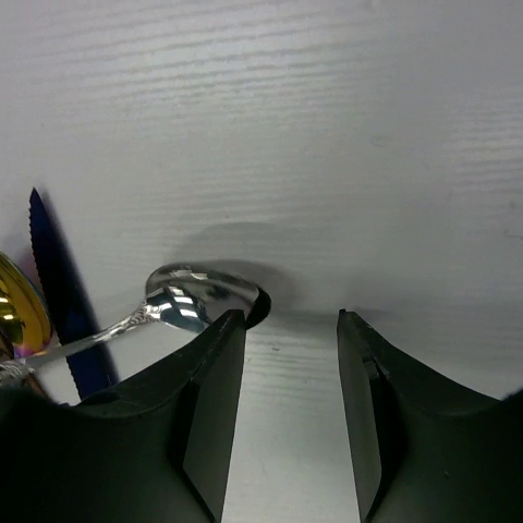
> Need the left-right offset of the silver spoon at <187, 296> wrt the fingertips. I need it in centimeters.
From here, 3.6 cm to the left.
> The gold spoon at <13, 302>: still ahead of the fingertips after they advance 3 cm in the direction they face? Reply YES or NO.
NO
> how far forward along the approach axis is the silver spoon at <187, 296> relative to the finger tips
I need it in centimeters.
Approx. 0.7 cm.
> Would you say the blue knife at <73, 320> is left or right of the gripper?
Left, as far as I can tell.
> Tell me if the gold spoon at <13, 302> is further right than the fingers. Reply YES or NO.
NO
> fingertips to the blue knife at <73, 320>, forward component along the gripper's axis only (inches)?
The blue knife at <73, 320> is 0.5 in ahead.
